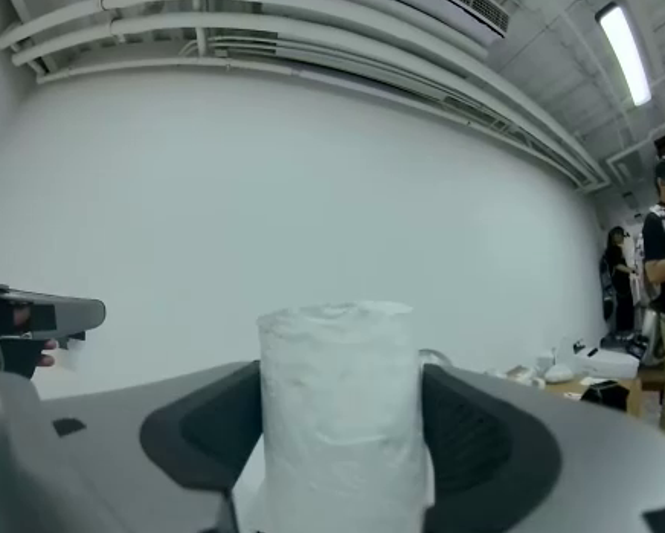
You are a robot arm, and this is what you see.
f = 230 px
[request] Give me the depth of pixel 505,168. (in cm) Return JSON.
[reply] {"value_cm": 163.6}
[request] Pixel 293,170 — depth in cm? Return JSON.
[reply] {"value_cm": 109.2}
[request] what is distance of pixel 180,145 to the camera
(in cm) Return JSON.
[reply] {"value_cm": 95.3}
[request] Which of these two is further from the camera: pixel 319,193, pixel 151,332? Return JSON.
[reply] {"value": "pixel 319,193"}
